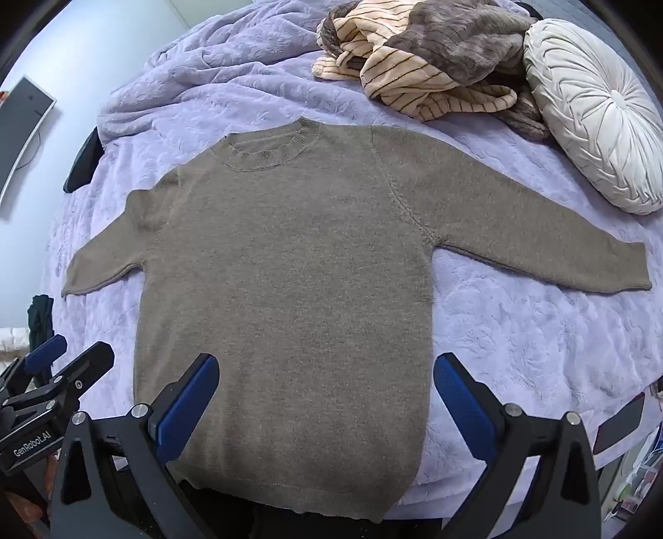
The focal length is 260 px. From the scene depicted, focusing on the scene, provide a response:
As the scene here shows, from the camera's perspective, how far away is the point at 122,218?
0.36m

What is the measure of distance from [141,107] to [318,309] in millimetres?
729

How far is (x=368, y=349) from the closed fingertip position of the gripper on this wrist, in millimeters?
114

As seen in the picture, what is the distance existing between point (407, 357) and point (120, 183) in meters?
0.66

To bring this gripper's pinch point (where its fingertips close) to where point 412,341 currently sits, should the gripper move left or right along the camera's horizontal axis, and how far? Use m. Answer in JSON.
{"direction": "right", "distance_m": 0.081}

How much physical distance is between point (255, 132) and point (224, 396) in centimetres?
37.1

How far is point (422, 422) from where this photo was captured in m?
0.20

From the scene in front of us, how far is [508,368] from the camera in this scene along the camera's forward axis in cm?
19.7

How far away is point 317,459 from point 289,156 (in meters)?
0.36

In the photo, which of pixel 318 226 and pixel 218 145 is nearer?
pixel 318 226

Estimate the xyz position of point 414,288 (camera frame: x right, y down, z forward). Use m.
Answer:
(0.088, 0.006, 0.241)

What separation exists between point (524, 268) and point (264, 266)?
0.956 ft

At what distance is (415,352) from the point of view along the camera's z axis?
22.4 centimetres

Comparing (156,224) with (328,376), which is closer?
(328,376)

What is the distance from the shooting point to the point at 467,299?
0.23m

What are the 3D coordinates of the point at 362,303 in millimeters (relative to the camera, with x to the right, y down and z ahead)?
(36, 21, 248)

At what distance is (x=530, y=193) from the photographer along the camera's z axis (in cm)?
23.2

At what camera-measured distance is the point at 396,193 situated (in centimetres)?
26.6

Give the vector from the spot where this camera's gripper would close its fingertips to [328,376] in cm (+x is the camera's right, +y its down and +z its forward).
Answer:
(0.2, 5.3, 10.3)

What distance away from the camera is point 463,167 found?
260mm

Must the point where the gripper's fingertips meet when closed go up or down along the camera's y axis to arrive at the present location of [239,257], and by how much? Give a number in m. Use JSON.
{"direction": "up", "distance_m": 0.066}

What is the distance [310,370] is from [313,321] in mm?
49

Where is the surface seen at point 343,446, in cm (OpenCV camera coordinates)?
(1.7, 15.5, 20.6)

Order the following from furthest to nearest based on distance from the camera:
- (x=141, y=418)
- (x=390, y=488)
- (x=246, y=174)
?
(x=246, y=174) > (x=390, y=488) > (x=141, y=418)

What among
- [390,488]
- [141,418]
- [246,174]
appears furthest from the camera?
[246,174]

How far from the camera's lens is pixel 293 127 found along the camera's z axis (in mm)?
327

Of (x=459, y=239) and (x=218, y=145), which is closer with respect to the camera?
(x=459, y=239)
